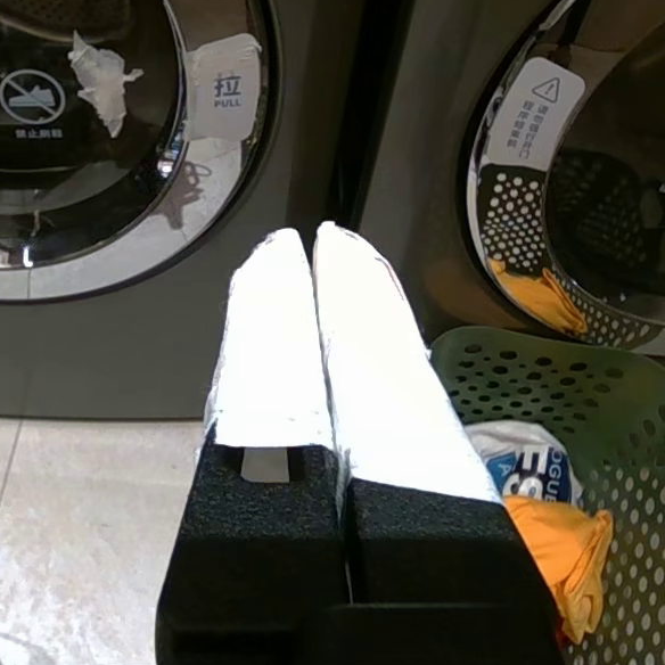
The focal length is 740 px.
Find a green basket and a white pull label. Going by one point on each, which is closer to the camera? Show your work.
Green basket: at (597, 393), depth ≈ 84.8 cm
White pull label: at (547, 91), depth ≈ 56.5 cm
Depths: 56.5 < 84.8
Answer: white pull label
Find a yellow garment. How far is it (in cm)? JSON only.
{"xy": [567, 535], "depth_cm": 82.1}
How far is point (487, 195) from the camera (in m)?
0.651
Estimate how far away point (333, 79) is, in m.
0.628
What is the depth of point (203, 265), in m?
0.791
